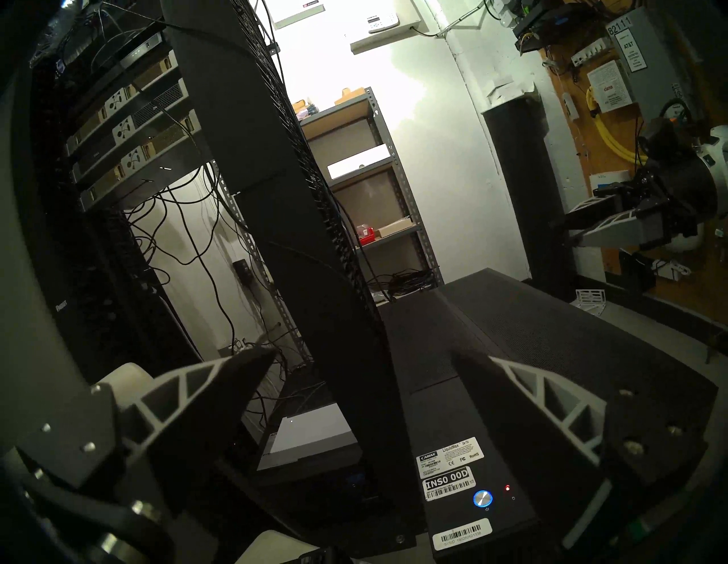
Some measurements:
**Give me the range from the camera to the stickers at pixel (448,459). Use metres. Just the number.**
0.275

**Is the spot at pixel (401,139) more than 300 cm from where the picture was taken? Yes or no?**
no

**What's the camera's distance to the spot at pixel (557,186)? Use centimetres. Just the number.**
148.4

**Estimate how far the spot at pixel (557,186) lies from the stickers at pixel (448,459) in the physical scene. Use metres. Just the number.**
1.767

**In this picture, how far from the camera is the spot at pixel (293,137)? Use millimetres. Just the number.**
551

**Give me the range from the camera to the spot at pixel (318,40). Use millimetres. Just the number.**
1522

